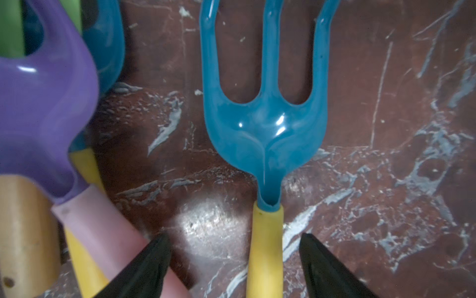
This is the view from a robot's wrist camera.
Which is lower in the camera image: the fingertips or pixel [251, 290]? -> pixel [251, 290]
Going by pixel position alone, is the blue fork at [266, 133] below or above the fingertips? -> above
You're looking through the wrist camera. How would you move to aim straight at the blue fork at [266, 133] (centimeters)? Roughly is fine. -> right: 2 and up: 5
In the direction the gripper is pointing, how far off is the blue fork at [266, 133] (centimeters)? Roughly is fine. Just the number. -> 2
